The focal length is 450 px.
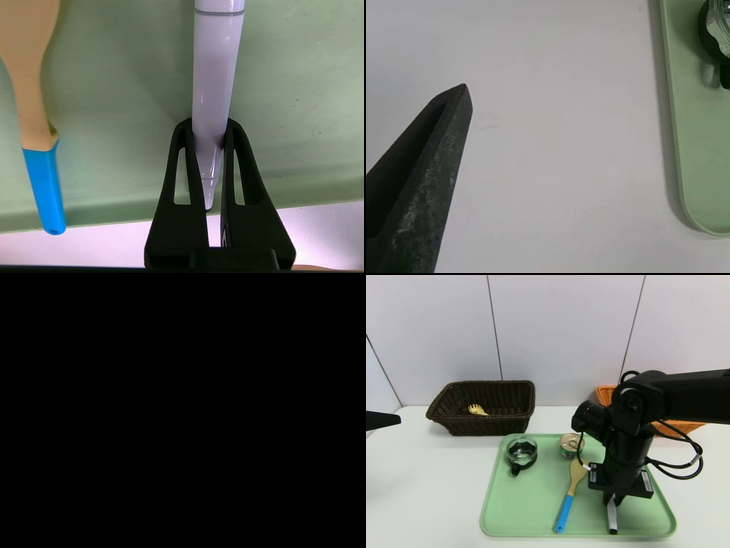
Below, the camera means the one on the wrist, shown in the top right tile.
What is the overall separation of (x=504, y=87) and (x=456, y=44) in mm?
49

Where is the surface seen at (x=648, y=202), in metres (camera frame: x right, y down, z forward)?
(0.080, 0.053, 0.352)

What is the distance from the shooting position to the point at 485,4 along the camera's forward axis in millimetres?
358

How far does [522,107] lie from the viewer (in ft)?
1.143

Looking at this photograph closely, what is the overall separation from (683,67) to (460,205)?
0.215 m

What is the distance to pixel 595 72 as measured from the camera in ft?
1.193

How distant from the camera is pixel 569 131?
0.351m

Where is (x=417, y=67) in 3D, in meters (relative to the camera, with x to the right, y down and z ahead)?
(-0.096, -0.052, 0.341)

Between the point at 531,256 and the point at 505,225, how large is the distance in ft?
0.099

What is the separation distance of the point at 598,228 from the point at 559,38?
0.156m

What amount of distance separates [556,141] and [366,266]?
27.7 cm

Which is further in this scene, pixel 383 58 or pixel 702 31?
pixel 702 31

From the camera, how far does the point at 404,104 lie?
0.335m

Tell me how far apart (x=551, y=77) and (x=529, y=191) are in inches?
3.59

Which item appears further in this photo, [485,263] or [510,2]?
[510,2]

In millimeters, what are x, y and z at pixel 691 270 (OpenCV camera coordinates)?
(115, 107, 349)

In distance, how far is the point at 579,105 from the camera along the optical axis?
0.357 metres

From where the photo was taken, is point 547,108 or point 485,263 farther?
point 547,108

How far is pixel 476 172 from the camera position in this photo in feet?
1.098

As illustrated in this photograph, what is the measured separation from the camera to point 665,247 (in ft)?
1.142

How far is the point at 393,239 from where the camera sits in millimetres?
80
